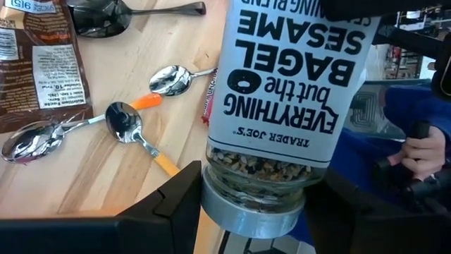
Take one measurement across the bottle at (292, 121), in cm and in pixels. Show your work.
Actual size ≈ 3.8 cm
Endpoints: (213, 99), (338, 134)
Size in the image = √((338 − 213)² + (134 − 99)²) = 130 px
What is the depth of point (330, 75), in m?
0.061
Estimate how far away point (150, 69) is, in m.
0.302
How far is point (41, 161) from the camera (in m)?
0.227
